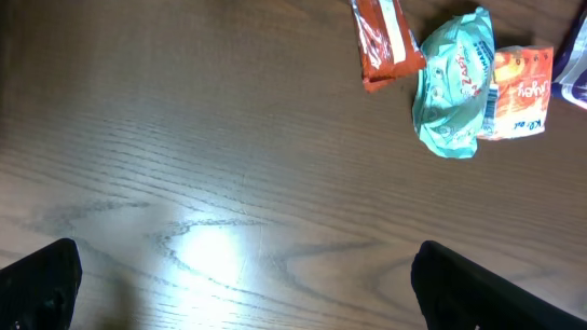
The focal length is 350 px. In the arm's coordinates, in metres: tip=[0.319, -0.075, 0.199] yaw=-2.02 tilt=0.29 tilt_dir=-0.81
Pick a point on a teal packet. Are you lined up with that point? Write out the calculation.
Teal packet: at (459, 50)
Going straight down, the gripper lands at: (216, 130)
Gap right in the picture ~ 0.181 m
Gap up in the picture ~ 0.068 m
Picture right, in the arm's axes = (cos(yaw), sin(yaw)) = (cos(-2.02), sin(-2.02)) = (-0.434, -0.901)
Picture up, in the arm's axes = (-sin(yaw), cos(yaw)) = (0.901, -0.434)
Move = gap right * picture right + gap up * picture up = 0.181 * (-0.434, -0.901) + 0.068 * (0.901, -0.434) = (-0.017, -0.193) m
Goal = tip + move = (0.319, -0.075) + (-0.017, -0.193) = (0.302, -0.268) m
Distance to move = sqrt((-0.017)**2 + (-0.193)**2) = 0.194 m
Lined up (within 0.02 m)? 0.194 >= 0.02, so no
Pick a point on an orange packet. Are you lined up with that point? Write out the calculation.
Orange packet: at (520, 85)
Going straight down, the gripper lands at: (216, 130)
Gap right in the picture ~ 0.238 m
Gap up in the picture ~ 0.043 m
Picture right, in the arm's axes = (cos(yaw), sin(yaw)) = (cos(-2.02), sin(-2.02)) = (-0.434, -0.901)
Picture up, in the arm's axes = (-sin(yaw), cos(yaw)) = (0.901, -0.434)
Move = gap right * picture right + gap up * picture up = 0.238 * (-0.434, -0.901) + 0.043 * (0.901, -0.434) = (-0.065, -0.233) m
Goal = tip + move = (0.319, -0.075) + (-0.065, -0.233) = (0.254, -0.308) m
Distance to move = sqrt((-0.065)**2 + (-0.233)**2) = 0.242 m
Lined up (within 0.02 m)? 0.242 >= 0.02, so no
